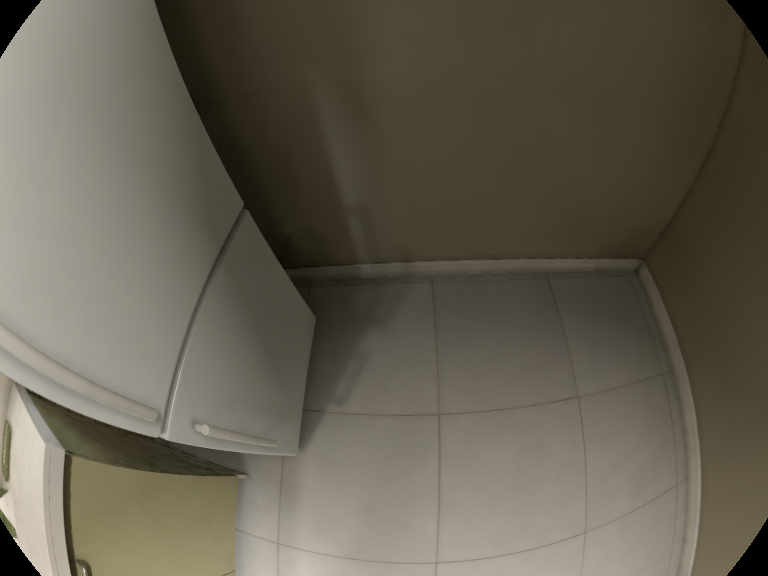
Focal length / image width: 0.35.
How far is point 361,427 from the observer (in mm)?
925

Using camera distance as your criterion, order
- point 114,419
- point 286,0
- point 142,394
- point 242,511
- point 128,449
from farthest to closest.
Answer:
point 242,511 > point 128,449 > point 286,0 > point 142,394 > point 114,419

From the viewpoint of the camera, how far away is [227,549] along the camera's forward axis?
521mm

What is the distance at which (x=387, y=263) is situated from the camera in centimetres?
122.2

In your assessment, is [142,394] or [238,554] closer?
[142,394]

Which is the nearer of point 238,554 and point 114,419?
point 114,419

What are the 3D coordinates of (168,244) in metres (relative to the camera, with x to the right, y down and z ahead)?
(-0.398, -0.080, 0.383)

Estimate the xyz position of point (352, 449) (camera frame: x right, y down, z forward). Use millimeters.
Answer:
(-118, 603, 879)

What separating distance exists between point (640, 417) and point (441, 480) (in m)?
0.957

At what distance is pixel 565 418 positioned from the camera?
0.817 m

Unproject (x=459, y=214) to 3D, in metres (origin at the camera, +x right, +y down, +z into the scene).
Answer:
(0.286, -0.279, 0.971)

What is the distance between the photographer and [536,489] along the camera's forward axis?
0.687 metres

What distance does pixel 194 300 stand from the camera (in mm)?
455

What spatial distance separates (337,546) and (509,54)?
165.0 centimetres

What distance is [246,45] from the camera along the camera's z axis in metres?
0.449

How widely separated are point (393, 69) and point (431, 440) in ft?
3.891

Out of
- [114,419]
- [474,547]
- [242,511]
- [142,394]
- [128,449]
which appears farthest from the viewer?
[242,511]

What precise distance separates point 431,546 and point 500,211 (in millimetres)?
1275

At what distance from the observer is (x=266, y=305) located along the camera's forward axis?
0.753 meters

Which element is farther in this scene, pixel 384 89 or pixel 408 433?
pixel 408 433

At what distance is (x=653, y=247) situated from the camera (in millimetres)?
953

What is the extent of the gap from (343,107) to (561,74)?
0.647m

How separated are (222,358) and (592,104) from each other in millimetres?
1253
